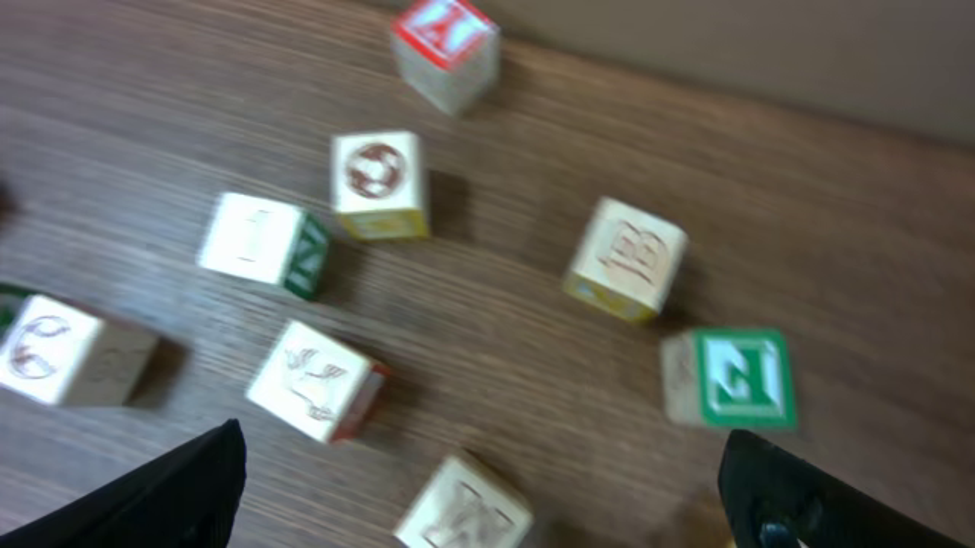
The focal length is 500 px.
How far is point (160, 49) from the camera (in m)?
0.23
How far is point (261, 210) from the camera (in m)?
0.17
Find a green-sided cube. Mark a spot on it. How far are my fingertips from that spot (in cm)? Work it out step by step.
Where the fingertips would meet: pixel (481, 454), depth ≈ 9.5 cm
Green-sided cube: pixel (725, 364), depth ≈ 15.7 cm
Forward = object depth − fingertip depth = 15.7 − 9.5 = 6.2 cm
Right of the fingertips ≈ 7.8 cm
Down from the fingertips ≈ -0.6 cm
Distance = √(forward² + right² + down²) = √(6.2² + 7.8² + (-0.6)²) = 10.0 cm
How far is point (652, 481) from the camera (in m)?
0.18
